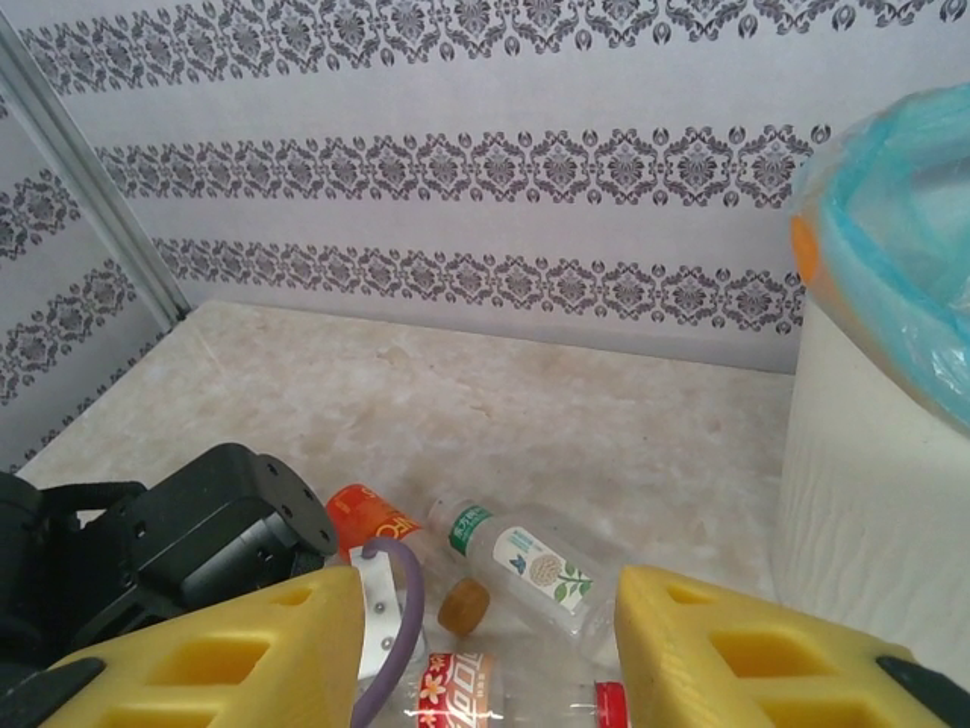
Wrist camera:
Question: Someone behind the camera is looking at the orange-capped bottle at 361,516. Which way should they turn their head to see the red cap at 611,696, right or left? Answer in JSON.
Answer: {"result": "right"}

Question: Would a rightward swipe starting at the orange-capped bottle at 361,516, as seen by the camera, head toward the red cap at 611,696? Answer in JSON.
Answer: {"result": "yes"}

